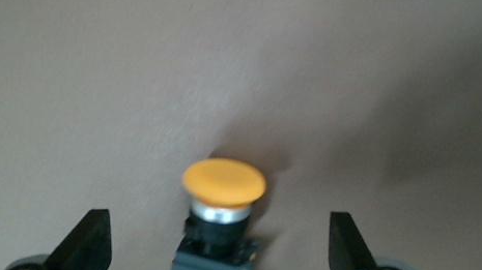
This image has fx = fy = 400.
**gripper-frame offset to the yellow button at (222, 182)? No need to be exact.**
Left: 0 centimeters, up: 1 centimeter, forward: 2 centimeters

